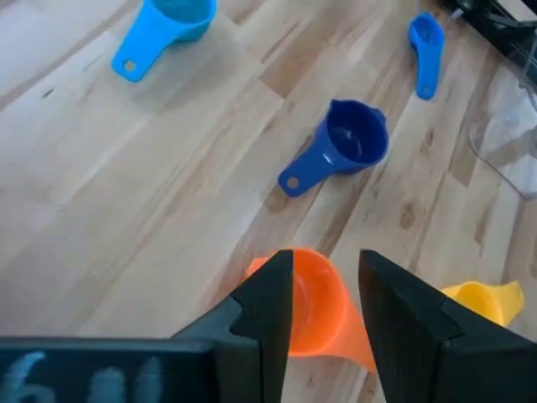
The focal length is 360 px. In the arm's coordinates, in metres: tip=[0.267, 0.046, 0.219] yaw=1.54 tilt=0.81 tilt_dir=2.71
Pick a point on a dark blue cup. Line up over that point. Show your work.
Dark blue cup: pixel (323, 158)
Where the gripper would land: (207, 319)
Error right in the image ~ 0.091 m
Error up in the image ~ 0.151 m
Image right, in the arm's axes = (cos(yaw), sin(yaw)) = (cos(1.54), sin(1.54)) = (0.031, 1.000)
Image up, in the arm's axes = (-sin(yaw), cos(yaw)) = (-1.000, 0.031)
Move = error right * image right + error up * image up = 0.091 * (0.031, 1.000) + 0.151 * (-1.000, 0.031) = (-0.148, 0.096) m
New position = tip + move = (0.267, 0.046) + (-0.148, 0.096) = (0.119, 0.142) m
Distance to move = sqrt((-0.148)**2 + 0.096**2) = 0.176 m
Lined up before the move (within 0.02 m)? 0.176 >= 0.02, so no
